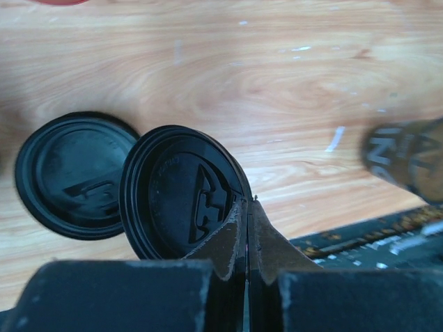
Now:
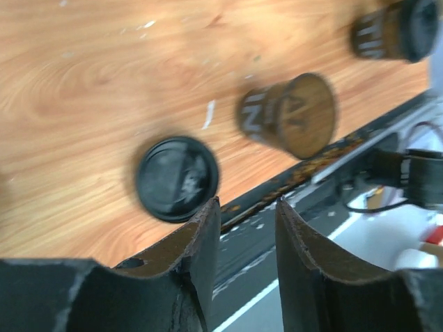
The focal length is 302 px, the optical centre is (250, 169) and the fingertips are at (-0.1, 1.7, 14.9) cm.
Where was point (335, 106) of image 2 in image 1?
out of view
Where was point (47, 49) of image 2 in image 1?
[222, 57]
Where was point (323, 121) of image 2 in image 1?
out of view
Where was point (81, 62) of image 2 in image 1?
[243, 72]
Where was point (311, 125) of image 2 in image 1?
[440, 171]
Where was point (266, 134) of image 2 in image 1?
[393, 168]
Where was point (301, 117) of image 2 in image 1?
[429, 161]
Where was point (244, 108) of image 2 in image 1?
[373, 139]
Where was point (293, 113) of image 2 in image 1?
[422, 155]
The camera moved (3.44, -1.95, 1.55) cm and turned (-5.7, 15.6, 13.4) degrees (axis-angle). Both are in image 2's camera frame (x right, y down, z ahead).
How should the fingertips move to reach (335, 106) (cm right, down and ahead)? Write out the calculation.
Match in image 1: out of view, so can't triangulate
Depth by eye ≈ 32.4 cm
Right of the camera = (x - centre x) * depth / focal length = (335 - 250) * 32.4 / 302 = 9.1 cm
Down from the camera = (y - centre y) * depth / focal length = (106 - 169) * 32.4 / 302 = -6.8 cm
Offset = (right, down, depth) - fingertips = (9.1, -6.8, 32.4) - (-0.1, 1.7, 14.9) = (9.2, -8.5, 17.5) cm
If I closed now, would that point be between the fingertips? no
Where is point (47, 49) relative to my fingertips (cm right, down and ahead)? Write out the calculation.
Match in image 1: (222, 57)
Lens distortion: small
Without the rotation = (222, 57) rotated by (5.7, -15.6, -13.4) degrees = (99, 32)
Disparity in x = 99 - 47 = 52 px
Pixels from centre = 99 - 250 = -151 px
Depth = (focal length * move right - pixels from centre * move ahead) / disparity = (302 * 3.44 - (-151) * 1.55) / 52 = (1038.88 - (-234.05)) / 52 = 1272.93 / 52 = 24.5 cm
Right of the camera ≈ -16.8 cm
Down from the camera ≈ -9.8 cm
Offset = (right, down, depth) - fingertips = (-16.8, -9.8, 24.5) - (-0.1, 1.7, 14.9) = (-16.7, -11.5, 9.6) cm
If I closed now, would that point be between the fingertips? no
